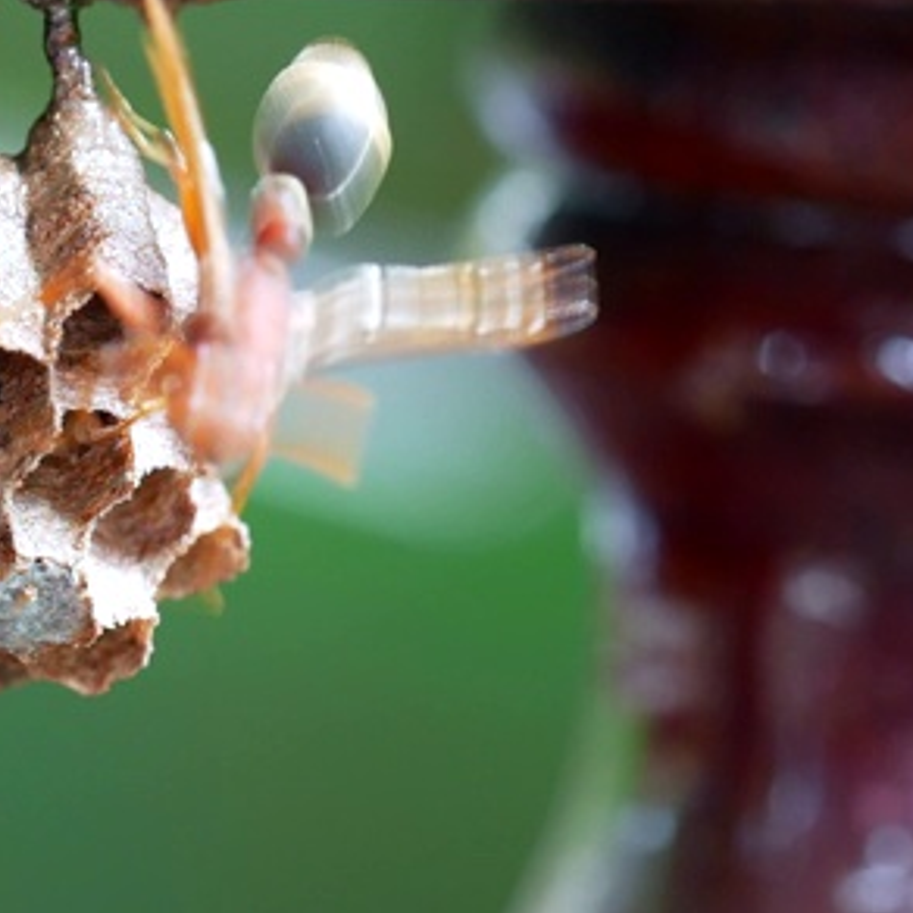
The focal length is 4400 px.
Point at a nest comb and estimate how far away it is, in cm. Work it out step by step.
Pixel: (42, 408)
Endpoints: (42, 1), (42, 676)
Size in pixels = 676 - 1 = 675 px
True size ≈ 4.1 cm
Depth = focal length × true size / size in pixels = 4400 × 4.1 / 675 = 26.7 cm
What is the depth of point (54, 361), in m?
0.266
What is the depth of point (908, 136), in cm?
35.2
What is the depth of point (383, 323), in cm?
27.9
